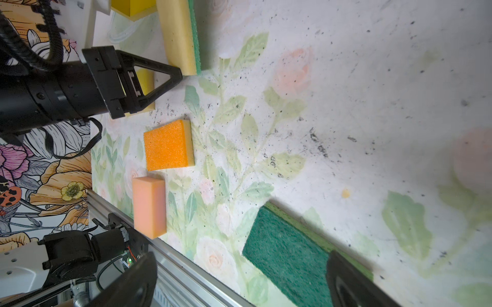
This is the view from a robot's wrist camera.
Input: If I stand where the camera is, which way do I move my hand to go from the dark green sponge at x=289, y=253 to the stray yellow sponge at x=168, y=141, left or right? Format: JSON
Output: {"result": "left"}
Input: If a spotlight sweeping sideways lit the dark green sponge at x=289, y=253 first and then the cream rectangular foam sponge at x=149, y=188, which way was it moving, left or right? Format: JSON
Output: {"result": "left"}
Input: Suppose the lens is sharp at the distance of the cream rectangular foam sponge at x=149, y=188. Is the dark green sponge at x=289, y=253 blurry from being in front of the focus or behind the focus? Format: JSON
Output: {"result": "in front of the focus"}
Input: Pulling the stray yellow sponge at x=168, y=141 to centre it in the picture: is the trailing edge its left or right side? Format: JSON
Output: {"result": "left"}
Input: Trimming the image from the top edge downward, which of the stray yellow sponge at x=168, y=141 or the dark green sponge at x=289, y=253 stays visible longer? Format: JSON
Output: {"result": "the dark green sponge"}
